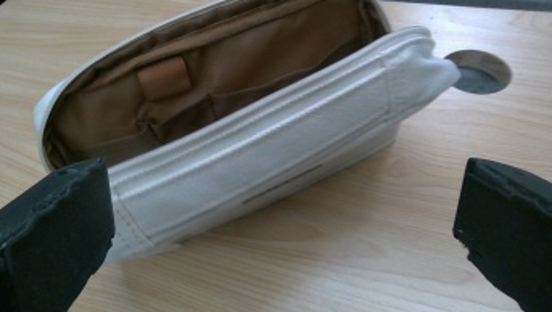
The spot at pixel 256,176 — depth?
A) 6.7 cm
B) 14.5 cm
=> B) 14.5 cm
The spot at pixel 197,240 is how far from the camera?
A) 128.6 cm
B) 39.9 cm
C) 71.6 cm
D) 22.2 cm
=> D) 22.2 cm
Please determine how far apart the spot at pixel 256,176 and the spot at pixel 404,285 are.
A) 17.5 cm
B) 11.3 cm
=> B) 11.3 cm
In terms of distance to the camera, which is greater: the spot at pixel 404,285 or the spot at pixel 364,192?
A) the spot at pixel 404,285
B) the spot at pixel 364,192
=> B) the spot at pixel 364,192
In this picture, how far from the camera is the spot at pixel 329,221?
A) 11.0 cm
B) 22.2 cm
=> B) 22.2 cm
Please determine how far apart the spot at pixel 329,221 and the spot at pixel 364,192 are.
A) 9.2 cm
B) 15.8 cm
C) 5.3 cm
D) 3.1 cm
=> D) 3.1 cm
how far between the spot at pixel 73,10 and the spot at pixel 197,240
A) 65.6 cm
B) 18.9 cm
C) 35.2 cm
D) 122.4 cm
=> C) 35.2 cm
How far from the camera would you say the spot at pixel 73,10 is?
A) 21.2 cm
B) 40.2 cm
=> B) 40.2 cm
